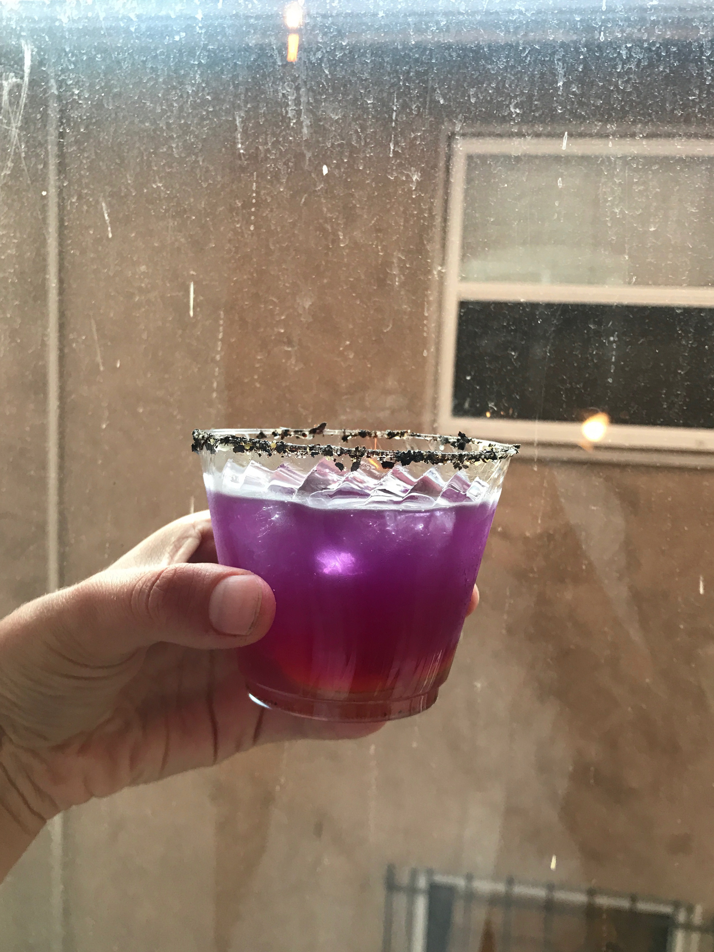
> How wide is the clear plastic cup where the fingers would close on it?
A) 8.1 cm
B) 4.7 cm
A)
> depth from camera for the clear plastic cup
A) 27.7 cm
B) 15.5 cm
A)
